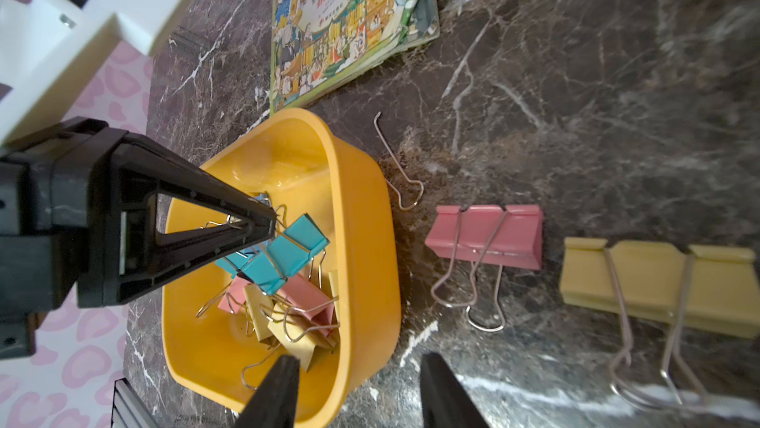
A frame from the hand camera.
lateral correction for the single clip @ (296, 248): 4.1 cm left
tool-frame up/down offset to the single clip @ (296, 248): 2.9 cm down
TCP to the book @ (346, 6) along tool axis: 21.5 cm
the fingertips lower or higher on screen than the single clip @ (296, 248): lower
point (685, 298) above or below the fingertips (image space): above
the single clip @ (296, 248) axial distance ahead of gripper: 10.6 cm
